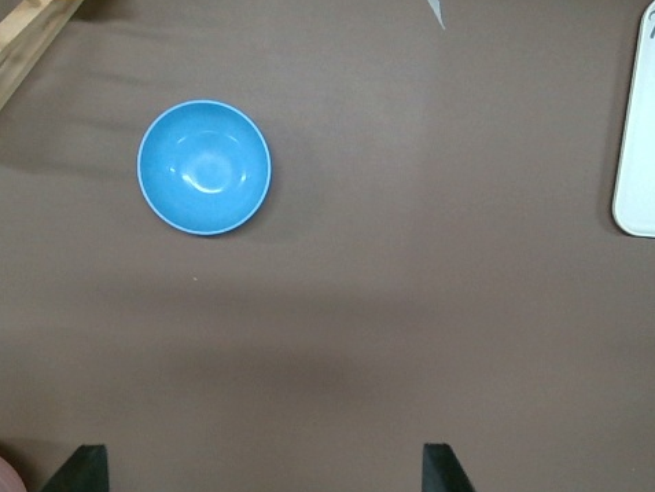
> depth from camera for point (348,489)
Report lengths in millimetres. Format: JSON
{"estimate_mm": 642}
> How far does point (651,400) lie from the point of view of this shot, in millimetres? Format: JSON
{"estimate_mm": 657}
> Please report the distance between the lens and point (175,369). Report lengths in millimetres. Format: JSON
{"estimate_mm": 610}
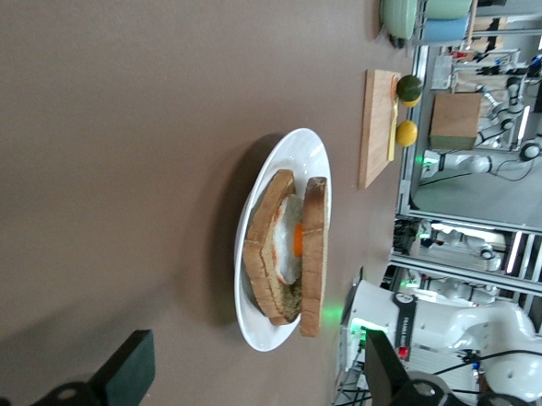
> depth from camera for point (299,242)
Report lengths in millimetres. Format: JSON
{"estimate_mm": 345}
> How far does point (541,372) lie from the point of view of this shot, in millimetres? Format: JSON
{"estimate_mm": 646}
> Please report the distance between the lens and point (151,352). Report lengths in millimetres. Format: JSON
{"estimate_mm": 152}
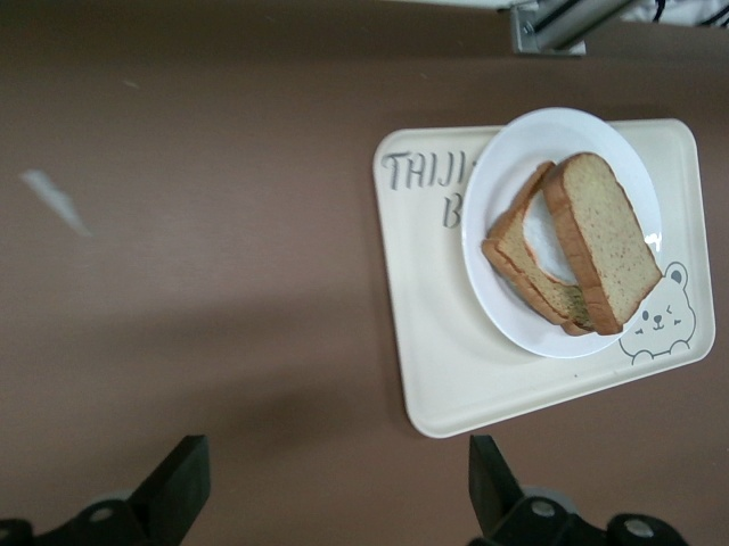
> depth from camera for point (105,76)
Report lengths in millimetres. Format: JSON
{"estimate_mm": 308}
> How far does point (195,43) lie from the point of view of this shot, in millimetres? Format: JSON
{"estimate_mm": 328}
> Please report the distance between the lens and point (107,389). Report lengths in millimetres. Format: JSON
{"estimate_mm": 309}
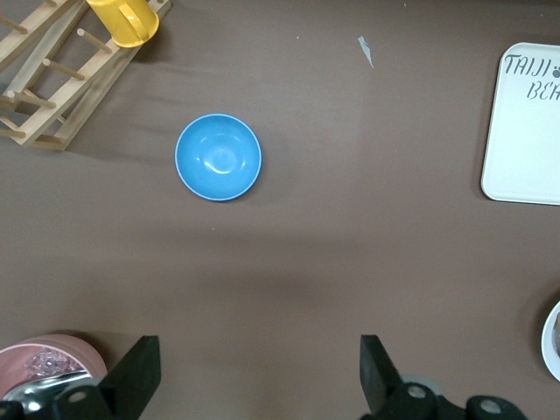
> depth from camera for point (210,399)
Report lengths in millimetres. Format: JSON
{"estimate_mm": 647}
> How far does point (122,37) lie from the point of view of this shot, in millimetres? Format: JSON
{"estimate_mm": 488}
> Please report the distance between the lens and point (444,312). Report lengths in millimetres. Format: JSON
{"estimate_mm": 634}
